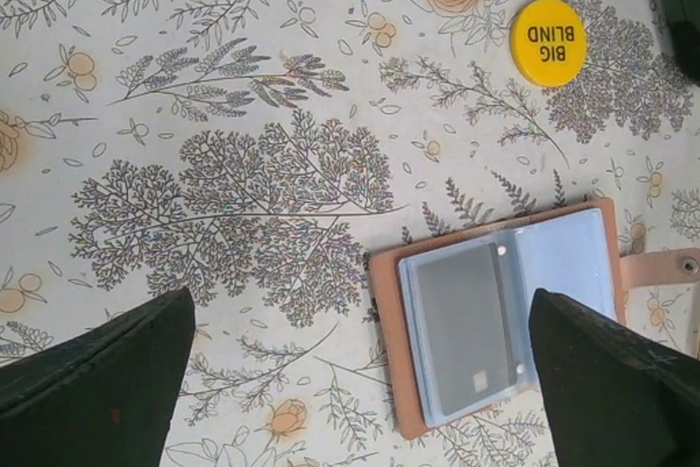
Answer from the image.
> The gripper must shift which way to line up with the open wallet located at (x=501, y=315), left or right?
right
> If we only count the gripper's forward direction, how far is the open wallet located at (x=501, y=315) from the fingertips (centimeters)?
9.4 centimeters
